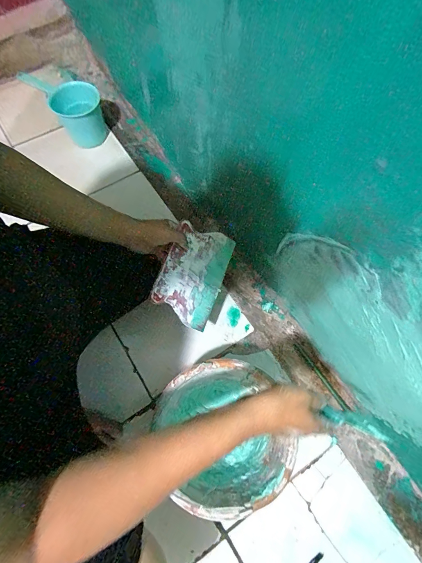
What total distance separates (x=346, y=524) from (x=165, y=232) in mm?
708

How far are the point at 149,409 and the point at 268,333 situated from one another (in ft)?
1.11

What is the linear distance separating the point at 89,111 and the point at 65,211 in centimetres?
62.5

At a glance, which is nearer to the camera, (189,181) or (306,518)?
(306,518)

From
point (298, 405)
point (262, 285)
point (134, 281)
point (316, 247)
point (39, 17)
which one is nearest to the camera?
point (298, 405)

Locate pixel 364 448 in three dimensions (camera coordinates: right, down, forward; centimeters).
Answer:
(34.0, 37.0, 69.2)

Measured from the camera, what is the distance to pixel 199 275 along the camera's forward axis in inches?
26.04

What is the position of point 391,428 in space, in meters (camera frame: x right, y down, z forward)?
(0.364, 0.298, 0.630)

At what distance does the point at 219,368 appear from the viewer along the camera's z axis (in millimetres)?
593

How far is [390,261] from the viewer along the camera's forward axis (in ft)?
1.26

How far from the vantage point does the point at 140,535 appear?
41.8cm

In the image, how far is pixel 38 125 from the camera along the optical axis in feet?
4.05

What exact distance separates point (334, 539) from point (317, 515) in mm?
52

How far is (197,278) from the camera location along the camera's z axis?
659 millimetres

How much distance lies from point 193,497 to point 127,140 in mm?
1007

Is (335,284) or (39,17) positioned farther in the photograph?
(39,17)

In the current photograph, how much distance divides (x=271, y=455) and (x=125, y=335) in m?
0.43

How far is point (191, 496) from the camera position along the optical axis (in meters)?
0.52

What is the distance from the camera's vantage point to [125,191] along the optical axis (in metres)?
0.99

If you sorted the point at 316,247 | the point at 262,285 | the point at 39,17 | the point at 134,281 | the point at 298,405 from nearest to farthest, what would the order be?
1. the point at 298,405
2. the point at 316,247
3. the point at 134,281
4. the point at 262,285
5. the point at 39,17

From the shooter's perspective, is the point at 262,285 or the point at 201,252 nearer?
the point at 201,252

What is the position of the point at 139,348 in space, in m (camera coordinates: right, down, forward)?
(-0.177, 0.166, 0.774)

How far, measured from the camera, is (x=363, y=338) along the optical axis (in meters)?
0.54
